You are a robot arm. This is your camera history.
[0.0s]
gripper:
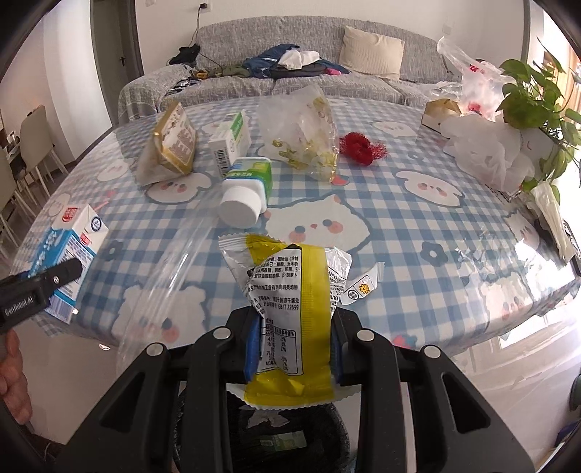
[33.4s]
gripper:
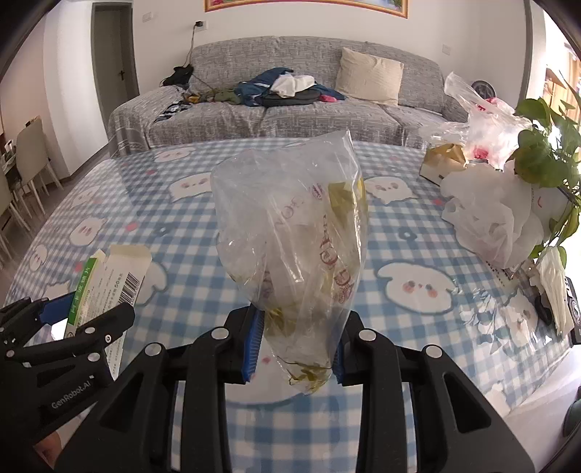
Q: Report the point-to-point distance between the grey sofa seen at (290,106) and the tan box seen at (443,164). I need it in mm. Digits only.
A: 835
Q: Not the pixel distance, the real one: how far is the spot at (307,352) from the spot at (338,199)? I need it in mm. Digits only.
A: 65
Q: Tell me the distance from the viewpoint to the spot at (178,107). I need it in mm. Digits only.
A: 1036
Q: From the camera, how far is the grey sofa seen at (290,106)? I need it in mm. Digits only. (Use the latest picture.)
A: 954
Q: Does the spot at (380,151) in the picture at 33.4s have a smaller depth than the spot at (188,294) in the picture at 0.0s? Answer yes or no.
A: No
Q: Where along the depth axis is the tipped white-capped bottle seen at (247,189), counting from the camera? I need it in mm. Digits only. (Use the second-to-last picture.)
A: 190
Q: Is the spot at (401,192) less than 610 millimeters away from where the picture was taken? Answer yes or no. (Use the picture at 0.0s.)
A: Yes
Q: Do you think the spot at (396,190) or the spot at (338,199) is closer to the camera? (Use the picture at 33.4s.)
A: spot at (338,199)
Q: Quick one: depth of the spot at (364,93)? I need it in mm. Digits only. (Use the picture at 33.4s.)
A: 1169
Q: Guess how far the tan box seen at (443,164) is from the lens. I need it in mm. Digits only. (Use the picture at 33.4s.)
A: 356
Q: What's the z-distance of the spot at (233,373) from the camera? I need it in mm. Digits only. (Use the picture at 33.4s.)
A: 62
